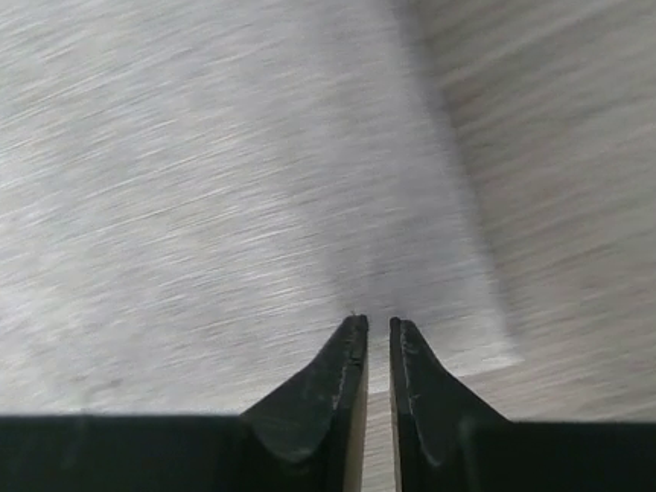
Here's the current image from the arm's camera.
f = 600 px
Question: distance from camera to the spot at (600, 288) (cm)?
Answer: 14.4 centimeters.

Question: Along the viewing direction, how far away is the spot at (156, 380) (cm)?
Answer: 20.0 centimeters.

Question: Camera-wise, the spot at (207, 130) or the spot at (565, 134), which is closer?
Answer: The spot at (565, 134).

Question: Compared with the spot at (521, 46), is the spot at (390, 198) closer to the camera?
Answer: No.

